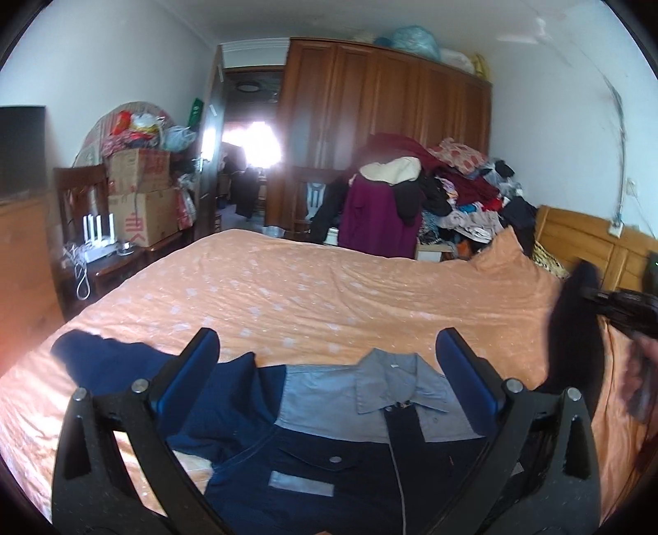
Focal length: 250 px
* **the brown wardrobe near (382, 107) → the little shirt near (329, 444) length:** 85.2 in
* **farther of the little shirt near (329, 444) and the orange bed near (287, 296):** the orange bed
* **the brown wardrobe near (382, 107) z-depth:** 68.6 in
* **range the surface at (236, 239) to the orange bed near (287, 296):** 20.7 in
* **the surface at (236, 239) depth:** 44.2 in
